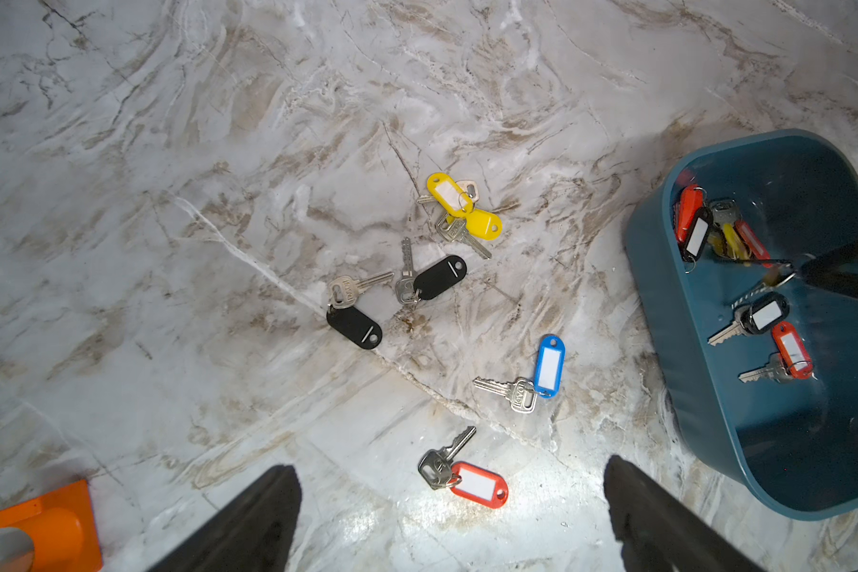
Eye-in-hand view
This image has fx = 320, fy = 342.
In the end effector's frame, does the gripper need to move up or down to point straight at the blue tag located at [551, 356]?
To aim directly at the blue tag located at [551, 356], the end effector must shift, in its own frame, down.
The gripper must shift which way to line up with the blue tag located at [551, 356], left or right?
Right, judging by the image.
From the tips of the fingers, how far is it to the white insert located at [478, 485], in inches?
Roughly 6.9 in.
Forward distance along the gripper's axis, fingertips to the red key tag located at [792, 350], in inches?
Roughly 6.6 in.
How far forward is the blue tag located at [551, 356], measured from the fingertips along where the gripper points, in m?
Roughly 0.153 m.
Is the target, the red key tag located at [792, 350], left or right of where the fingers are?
Right, that's it.
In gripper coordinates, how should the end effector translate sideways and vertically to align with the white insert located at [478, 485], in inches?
Go 0.8 in to the right and 5.7 in down.
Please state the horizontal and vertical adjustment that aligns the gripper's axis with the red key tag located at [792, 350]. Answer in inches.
To center the red key tag located at [792, 350] on the tool axis, the gripper moves 11.7 in to the right and 3.0 in down.
